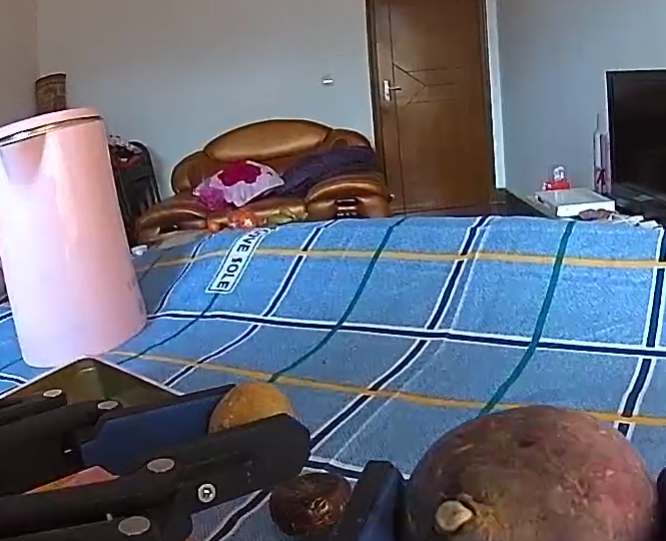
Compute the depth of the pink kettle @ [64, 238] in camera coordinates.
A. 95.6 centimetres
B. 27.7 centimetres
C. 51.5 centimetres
C
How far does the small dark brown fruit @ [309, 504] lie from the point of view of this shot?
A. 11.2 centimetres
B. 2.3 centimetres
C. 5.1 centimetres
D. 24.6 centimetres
D
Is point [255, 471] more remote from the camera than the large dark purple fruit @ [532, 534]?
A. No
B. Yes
B
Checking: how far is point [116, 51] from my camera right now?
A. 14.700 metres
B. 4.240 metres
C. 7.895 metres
B
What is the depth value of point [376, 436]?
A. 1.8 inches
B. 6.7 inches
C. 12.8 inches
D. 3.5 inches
C
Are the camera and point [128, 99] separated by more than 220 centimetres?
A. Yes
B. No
A
